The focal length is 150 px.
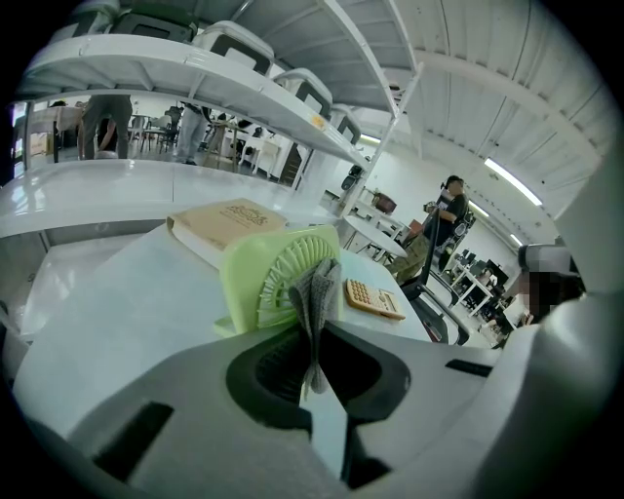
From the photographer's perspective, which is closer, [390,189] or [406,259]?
[406,259]

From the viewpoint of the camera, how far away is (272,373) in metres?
0.062

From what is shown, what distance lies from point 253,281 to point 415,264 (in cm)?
213.3

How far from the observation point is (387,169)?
12.765ft

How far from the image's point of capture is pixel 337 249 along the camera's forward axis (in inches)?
6.29

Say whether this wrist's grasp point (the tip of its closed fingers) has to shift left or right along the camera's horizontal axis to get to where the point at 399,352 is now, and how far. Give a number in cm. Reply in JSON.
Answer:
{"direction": "right", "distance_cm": 3.5}

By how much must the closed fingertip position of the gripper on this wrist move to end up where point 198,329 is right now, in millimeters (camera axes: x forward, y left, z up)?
(19, 135, -41)

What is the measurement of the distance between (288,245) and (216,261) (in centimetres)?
16.1

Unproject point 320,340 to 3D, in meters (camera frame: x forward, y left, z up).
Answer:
(0.087, -0.006, -0.062)

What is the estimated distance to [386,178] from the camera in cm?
396.3

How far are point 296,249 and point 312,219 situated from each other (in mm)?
735

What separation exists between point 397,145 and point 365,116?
1.340 metres

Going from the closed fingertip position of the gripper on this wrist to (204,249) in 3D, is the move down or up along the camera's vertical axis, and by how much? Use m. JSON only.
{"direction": "up", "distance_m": 0.050}

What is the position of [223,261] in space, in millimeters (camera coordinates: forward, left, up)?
(68, 44, -8)

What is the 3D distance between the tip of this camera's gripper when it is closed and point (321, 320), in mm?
24

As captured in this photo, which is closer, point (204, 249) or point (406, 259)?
point (204, 249)

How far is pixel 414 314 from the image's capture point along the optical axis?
0.324 metres

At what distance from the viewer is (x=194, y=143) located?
63.44 inches

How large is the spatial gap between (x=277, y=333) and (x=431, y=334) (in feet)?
3.234

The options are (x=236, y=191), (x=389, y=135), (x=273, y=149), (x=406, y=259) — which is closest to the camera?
(x=236, y=191)

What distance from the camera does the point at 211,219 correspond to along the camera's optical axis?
23.5 cm

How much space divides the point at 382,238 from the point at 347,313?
2.718 feet

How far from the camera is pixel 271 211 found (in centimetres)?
37.5

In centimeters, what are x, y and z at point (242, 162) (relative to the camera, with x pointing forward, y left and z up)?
(359.1, 191.6, 237.2)

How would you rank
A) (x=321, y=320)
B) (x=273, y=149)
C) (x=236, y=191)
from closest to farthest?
(x=321, y=320), (x=236, y=191), (x=273, y=149)

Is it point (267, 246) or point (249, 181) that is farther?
point (249, 181)

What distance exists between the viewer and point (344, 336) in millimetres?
76
